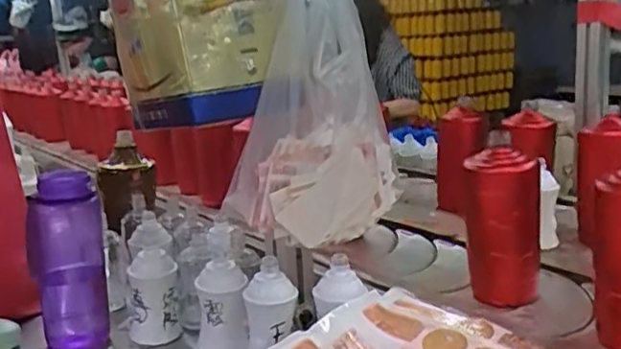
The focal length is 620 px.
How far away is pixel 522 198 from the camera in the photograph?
0.690 m

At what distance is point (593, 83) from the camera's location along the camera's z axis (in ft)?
3.515

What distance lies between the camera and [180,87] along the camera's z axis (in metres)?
0.548

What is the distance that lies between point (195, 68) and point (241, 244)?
238 mm

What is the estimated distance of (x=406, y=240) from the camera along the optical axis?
0.923 m

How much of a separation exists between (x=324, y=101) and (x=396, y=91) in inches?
66.51

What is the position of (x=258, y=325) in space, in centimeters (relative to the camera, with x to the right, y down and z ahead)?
(-5.3, 15.4, 63.1)

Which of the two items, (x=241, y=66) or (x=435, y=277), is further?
(x=435, y=277)

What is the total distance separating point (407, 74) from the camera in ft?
7.527

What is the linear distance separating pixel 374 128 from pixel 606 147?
16.46 inches

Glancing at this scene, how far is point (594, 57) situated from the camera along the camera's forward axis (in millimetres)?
1060

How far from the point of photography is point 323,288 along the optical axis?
2.099ft

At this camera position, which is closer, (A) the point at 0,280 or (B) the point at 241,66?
(B) the point at 241,66

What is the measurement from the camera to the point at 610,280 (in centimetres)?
61.2

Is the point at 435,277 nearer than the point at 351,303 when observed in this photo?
No

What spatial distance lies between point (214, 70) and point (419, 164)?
0.813 m

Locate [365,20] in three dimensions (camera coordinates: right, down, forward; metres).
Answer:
(0.181, -0.505, 2.036)

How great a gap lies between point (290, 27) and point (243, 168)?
13.8 cm

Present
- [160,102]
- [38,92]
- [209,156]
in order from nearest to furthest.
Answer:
[160,102]
[209,156]
[38,92]

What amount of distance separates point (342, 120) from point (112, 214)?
0.483 meters

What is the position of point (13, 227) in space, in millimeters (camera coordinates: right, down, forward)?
(-364, 65, 760)

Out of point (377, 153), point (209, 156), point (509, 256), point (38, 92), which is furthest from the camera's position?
point (38, 92)

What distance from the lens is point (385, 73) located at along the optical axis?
86.49 inches
